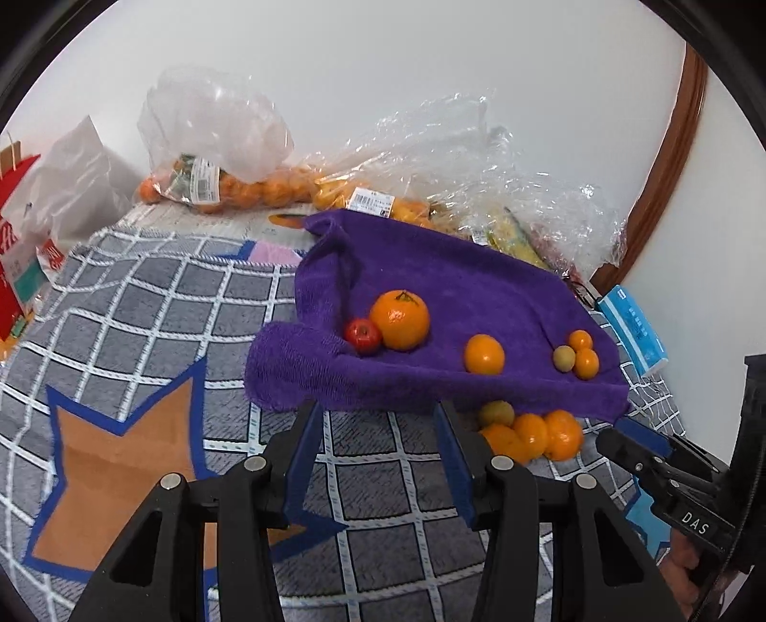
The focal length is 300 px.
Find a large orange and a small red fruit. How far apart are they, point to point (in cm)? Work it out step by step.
Large orange: at (399, 319), depth ≈ 19.7 cm
Small red fruit: at (363, 336), depth ≈ 18.6 cm
Gap in the image plane ≈ 2.6 cm
Depth gap = 19.7 - 18.6 = 1.1 cm
Straight-line distance = √(gap in the image plane² + depth gap²) = √(2.6² + 1.1²) = 2.8 cm
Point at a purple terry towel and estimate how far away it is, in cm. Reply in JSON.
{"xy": [431, 282], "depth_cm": 30.0}
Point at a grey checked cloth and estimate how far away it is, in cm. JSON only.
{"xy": [143, 311], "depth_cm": 16.6}
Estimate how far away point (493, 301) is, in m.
0.316
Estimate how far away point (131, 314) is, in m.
0.159
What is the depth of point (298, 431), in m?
0.094
